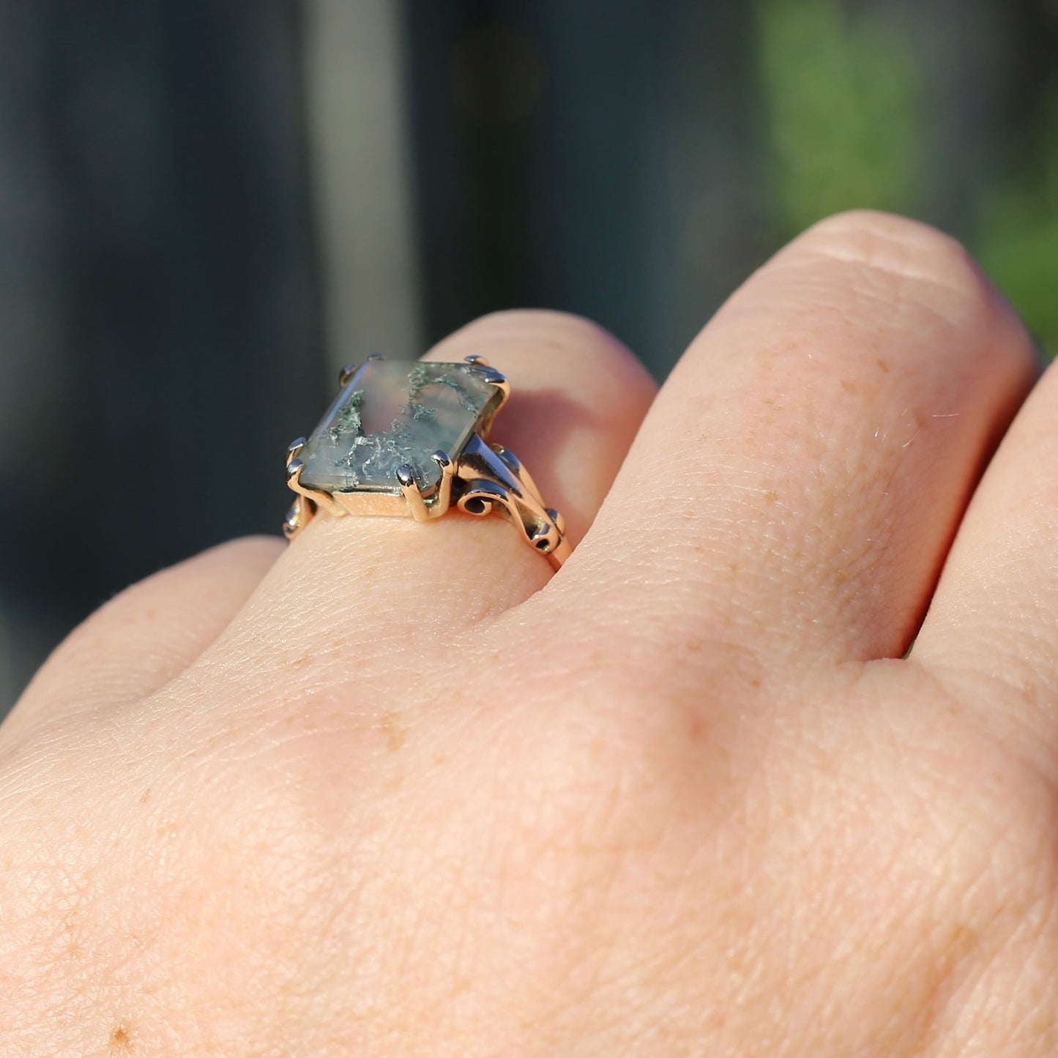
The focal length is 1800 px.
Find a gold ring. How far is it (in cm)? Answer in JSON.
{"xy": [418, 453], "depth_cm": 11.9}
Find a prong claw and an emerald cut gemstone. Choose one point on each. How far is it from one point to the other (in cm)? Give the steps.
Prong claw: at (444, 482), depth ≈ 11.9 cm
Emerald cut gemstone: at (396, 425), depth ≈ 12.1 cm
Offset in the image plane ≈ 0.5 cm
Depth offset = 12.1 − 11.9 = 0.2 cm
Straight-line distance = √(offset in the image plane² + depth offset²) = √(0.5² + 0.2²) = 0.5 cm
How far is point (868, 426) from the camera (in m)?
0.115
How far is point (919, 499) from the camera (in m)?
0.115
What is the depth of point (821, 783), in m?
0.099
